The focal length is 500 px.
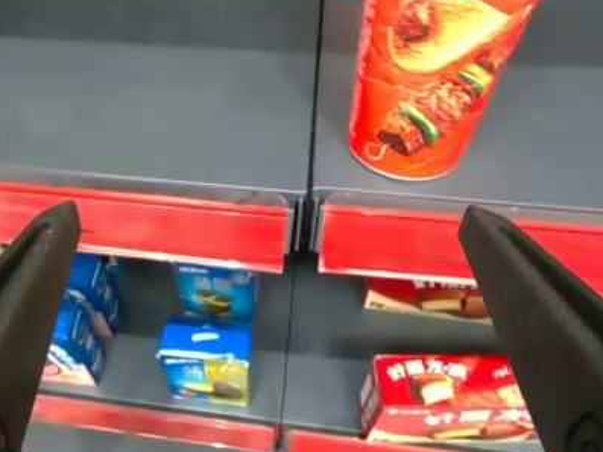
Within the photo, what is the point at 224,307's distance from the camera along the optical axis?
534 millimetres

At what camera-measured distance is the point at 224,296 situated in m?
0.522

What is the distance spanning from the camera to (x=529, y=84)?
33.5 cm

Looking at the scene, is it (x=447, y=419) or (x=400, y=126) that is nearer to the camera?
(x=400, y=126)

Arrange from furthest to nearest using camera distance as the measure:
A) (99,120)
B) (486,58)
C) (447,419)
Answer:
(447,419)
(99,120)
(486,58)

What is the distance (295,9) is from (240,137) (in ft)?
0.495

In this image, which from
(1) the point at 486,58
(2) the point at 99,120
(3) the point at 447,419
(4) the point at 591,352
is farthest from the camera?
(3) the point at 447,419

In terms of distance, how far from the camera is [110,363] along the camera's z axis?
1.856 feet

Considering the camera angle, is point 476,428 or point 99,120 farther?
point 476,428

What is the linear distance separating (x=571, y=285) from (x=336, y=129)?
0.216 m

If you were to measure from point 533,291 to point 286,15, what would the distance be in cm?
33.6

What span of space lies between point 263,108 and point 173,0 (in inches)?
6.09

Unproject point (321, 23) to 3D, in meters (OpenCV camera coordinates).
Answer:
(0.013, -0.152, 0.378)

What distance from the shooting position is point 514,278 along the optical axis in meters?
0.105

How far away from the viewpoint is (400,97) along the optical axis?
0.775 feet

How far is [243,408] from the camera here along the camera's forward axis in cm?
54.6

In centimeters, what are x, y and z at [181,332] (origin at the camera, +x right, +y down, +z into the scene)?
(-12.0, 10.6, 48.1)

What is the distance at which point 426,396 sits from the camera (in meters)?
0.479

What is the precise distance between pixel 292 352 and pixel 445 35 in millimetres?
451

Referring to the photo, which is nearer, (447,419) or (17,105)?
(17,105)

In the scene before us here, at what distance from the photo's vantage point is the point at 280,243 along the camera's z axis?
0.272m

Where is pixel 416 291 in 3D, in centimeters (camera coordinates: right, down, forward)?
(13.5, 7.9, 61.6)

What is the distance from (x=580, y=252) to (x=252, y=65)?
224 mm
